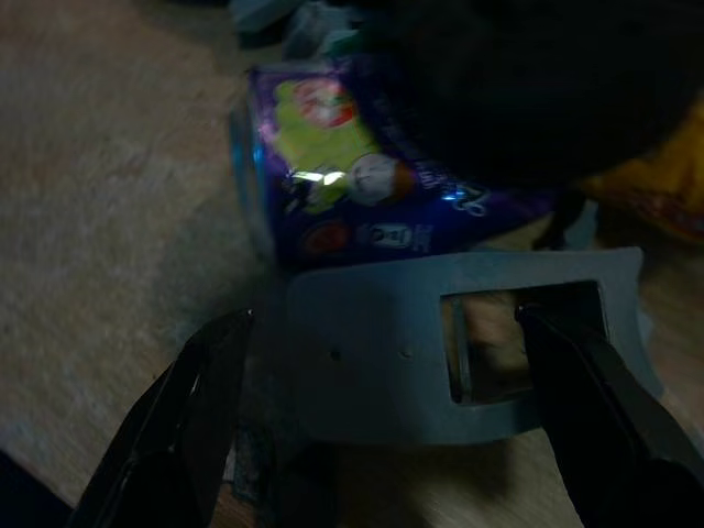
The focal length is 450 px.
Does the photo show a can? Yes or no? Answer: yes
Find a rectangular cut-out. Give the pixel, then the depth in centimeters. Answer: (441, 348), 10.4 centimeters
What is the depth value of the spot at pixel (121, 124) in centimeters? Answer: about 18.7 centimeters
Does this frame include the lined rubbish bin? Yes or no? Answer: no
